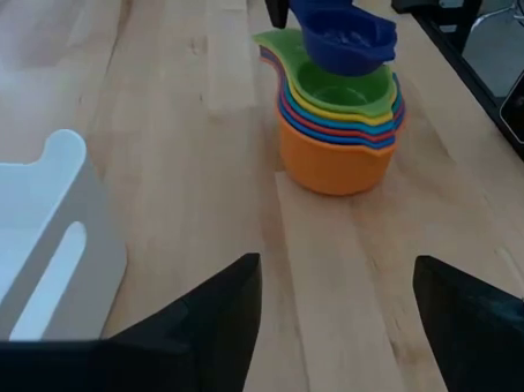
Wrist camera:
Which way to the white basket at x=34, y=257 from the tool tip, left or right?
Hmm, left.
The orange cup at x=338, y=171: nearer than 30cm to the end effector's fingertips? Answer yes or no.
Yes.
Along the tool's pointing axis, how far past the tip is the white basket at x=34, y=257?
Something like 2.0cm.
